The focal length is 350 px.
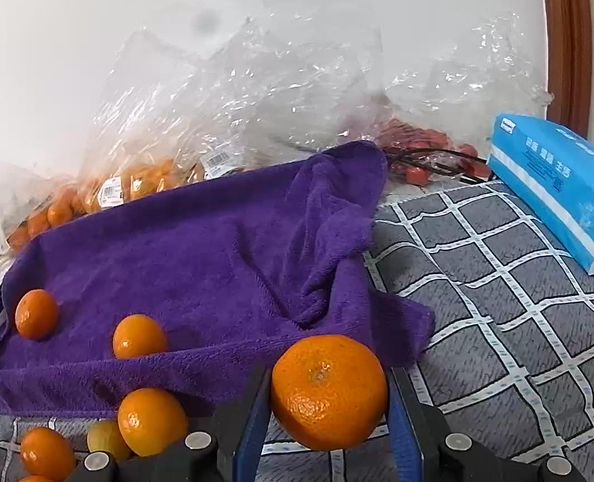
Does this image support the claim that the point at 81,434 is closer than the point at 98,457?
No

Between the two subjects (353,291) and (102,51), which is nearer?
(353,291)

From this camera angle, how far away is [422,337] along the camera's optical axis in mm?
156

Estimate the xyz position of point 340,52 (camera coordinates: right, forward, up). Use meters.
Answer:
(0.033, 0.267, 0.164)

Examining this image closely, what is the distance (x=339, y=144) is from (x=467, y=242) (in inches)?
6.64

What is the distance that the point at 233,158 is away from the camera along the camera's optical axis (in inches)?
13.64

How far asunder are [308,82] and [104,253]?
0.25 m

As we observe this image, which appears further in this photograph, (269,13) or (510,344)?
(269,13)

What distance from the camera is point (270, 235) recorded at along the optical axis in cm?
26.6

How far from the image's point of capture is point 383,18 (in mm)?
380

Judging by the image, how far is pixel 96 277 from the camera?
27.2 centimetres

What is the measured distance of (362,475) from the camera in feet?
0.36

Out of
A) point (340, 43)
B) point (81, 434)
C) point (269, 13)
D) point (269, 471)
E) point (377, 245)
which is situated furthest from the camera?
point (269, 13)

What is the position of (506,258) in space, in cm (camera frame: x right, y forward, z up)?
(13.3, 19.2, -0.8)

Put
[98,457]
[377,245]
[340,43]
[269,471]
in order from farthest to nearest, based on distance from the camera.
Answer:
1. [340,43]
2. [377,245]
3. [269,471]
4. [98,457]

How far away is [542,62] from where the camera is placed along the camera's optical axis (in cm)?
37.9

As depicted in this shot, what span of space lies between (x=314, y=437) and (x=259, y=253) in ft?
0.55

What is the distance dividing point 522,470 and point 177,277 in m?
0.24

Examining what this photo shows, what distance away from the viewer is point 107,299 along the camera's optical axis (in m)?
0.24

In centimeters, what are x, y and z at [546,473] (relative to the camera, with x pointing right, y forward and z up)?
(5.6, 4.9, -5.1)

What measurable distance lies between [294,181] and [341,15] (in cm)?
15.7

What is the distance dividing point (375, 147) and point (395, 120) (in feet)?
0.29

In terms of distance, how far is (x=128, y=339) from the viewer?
0.16m
